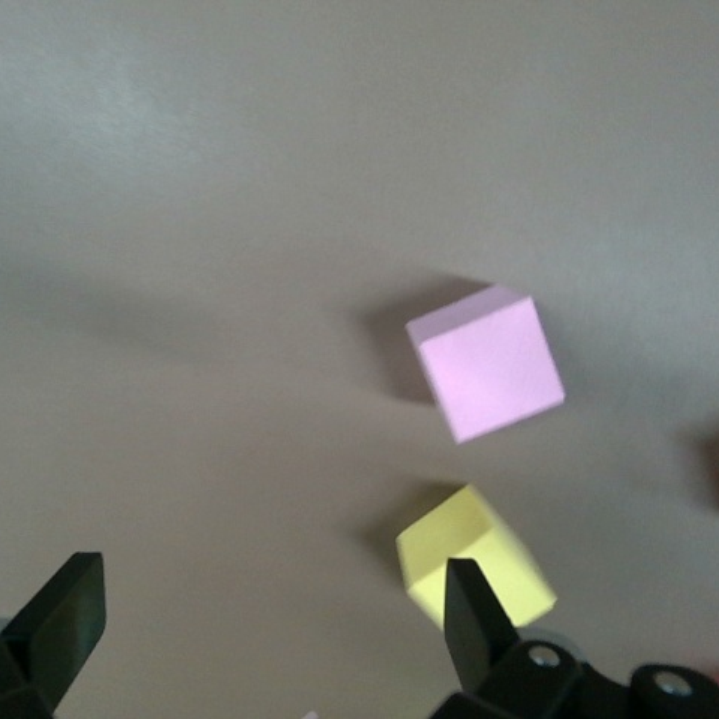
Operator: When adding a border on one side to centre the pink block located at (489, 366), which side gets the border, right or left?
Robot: right
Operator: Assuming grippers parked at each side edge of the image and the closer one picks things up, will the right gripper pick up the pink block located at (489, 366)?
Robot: yes
